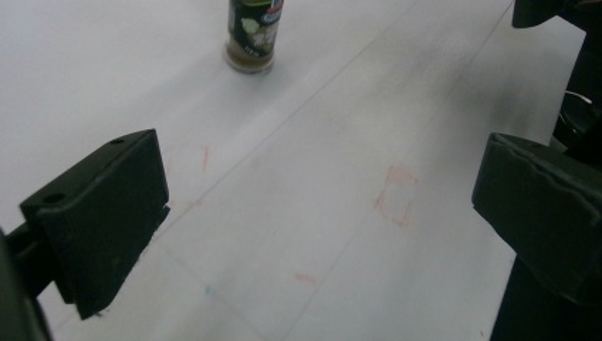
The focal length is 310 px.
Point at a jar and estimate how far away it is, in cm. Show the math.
Location: (252, 39)
Endpoints: (229, 34), (276, 37)
Apparent size = √((276 - 229)² + (37 - 34)²) = 47 px
True size ≈ 3.4 cm
Depth = focal length · true size / apparent size = 310 · 3.4 / 47 = 22.4 cm
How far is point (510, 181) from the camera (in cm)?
7.1
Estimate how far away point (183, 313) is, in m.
0.163
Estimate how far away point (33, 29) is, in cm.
22.0
